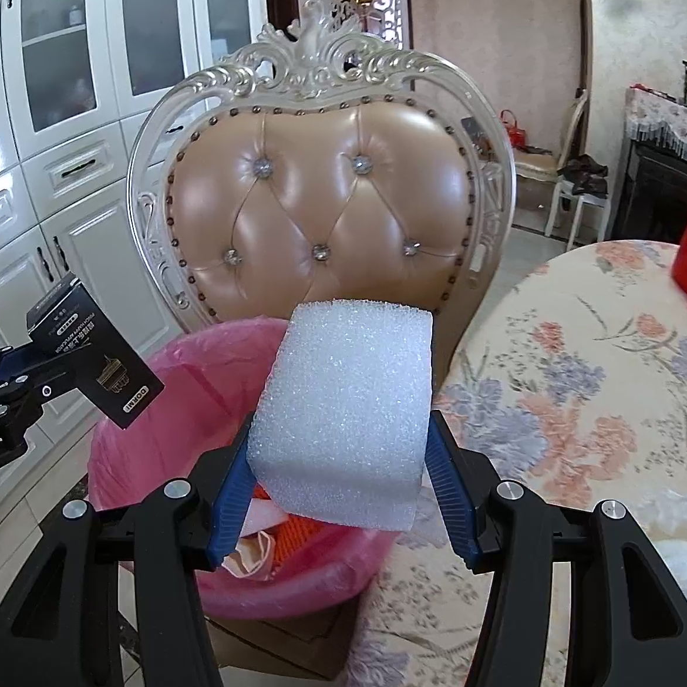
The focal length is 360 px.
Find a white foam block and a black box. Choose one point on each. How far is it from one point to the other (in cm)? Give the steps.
White foam block: at (349, 414), depth ≈ 9.9 cm
Black box: at (96, 367), depth ≈ 15.5 cm
Offset in the image plane ≈ 13.0 cm
Depth offset = 15.5 - 9.9 = 5.6 cm
Straight-line distance = sqrt(offset in the image plane^2 + depth offset^2) = sqrt(13.0^2 + 5.6^2) = 14.2 cm
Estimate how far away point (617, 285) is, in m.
0.41
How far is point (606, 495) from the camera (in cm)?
20.1
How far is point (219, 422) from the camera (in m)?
0.37
